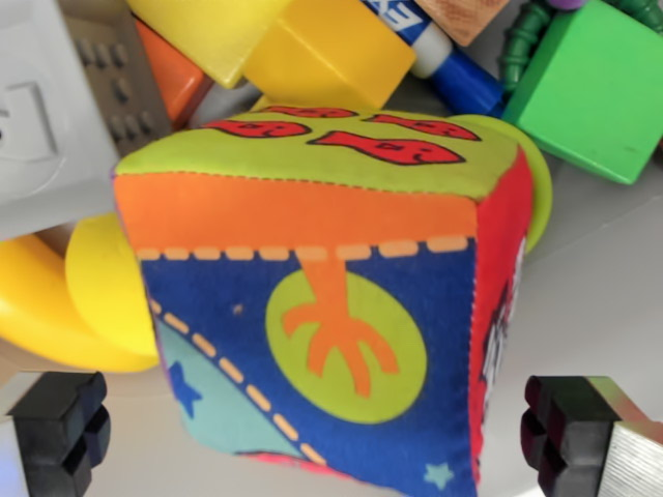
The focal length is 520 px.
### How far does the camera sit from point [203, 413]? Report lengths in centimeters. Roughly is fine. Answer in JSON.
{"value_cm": 13}

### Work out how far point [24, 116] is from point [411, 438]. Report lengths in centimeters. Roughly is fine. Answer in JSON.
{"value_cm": 12}

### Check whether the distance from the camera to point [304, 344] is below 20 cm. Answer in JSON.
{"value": true}

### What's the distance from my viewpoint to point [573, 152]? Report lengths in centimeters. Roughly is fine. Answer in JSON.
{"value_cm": 17}

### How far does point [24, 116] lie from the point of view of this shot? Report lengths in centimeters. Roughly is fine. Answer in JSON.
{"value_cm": 13}

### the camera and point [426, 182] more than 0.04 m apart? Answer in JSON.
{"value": true}

